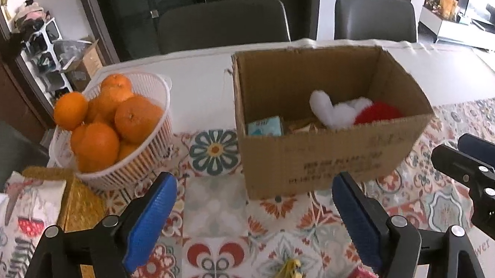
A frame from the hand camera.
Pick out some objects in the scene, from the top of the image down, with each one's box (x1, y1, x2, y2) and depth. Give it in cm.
- cardboard box: [64, 41, 103, 91]; 127.6 cm
- cardboard box: [233, 46, 434, 199]; 34.2 cm
- white plastic basket: [49, 72, 172, 191]; 30.4 cm
- orange fruit: [101, 74, 132, 91]; 40.1 cm
- orange fruit: [96, 86, 134, 123]; 31.6 cm
- red and white plush: [310, 90, 403, 129]; 31.9 cm
- orange fruit: [53, 92, 88, 131]; 32.3 cm
- orange fruit: [114, 95, 164, 144]; 29.3 cm
- orange fruit: [84, 96, 98, 124]; 36.6 cm
- light blue small box: [247, 116, 283, 136]; 34.9 cm
- orange fruit: [76, 123, 120, 173]; 26.0 cm
- orange fruit: [70, 124, 87, 154]; 32.9 cm
- orange fruit: [117, 140, 139, 161]; 30.4 cm

